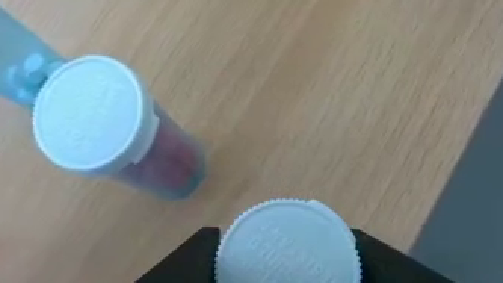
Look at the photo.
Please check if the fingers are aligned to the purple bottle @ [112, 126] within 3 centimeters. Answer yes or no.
No.
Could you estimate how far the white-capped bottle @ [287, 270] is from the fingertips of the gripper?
Roughly 2.0 centimeters.
